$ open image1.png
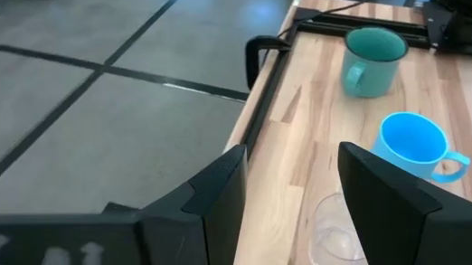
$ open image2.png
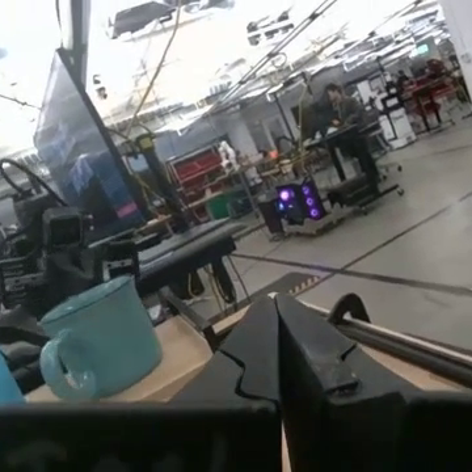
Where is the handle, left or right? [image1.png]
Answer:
right
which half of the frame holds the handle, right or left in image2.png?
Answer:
left
